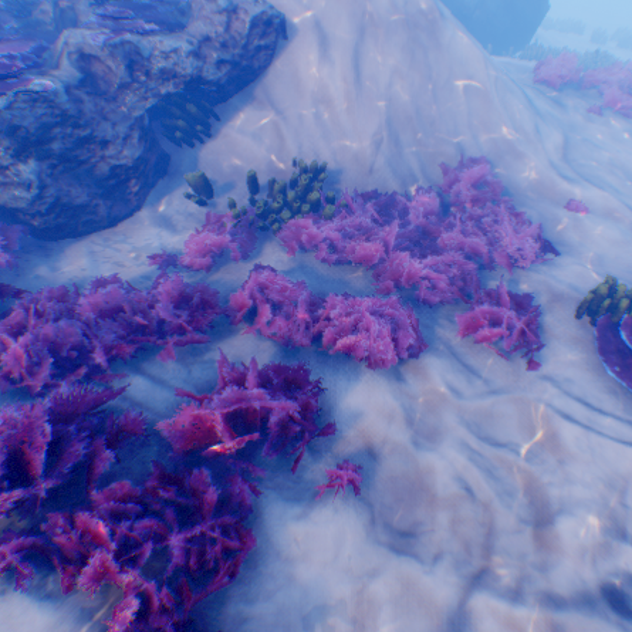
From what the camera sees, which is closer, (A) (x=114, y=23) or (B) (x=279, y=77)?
(A) (x=114, y=23)

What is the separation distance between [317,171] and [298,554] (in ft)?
19.3

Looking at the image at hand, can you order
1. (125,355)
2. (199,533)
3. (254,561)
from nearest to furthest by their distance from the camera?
(199,533)
(254,561)
(125,355)

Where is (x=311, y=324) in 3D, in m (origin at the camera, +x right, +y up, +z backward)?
(-0.03, -0.08, -5.77)

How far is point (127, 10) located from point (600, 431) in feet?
29.6

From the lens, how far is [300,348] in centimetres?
587

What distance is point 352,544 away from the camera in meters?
4.21

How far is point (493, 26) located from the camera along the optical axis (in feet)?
54.2

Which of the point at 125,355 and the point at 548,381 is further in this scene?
the point at 548,381

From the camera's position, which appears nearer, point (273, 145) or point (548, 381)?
point (548, 381)

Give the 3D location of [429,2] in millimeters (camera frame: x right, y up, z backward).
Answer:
(2317, 6401, -8469)

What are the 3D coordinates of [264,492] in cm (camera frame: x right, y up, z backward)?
(-44, -159, -444)

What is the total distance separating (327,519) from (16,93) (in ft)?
20.8

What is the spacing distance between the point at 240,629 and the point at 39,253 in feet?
18.8

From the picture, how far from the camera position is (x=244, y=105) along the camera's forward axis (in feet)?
26.8

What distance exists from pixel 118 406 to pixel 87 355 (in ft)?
2.32

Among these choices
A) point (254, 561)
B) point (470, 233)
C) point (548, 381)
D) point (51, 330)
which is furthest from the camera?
point (470, 233)

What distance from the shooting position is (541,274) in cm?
733

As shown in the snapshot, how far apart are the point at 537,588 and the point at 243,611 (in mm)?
2452

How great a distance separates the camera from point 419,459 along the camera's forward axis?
4.81 m

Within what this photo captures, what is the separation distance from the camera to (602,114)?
11.5m

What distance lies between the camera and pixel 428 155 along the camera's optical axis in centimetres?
857

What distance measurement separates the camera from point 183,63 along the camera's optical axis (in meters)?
7.03
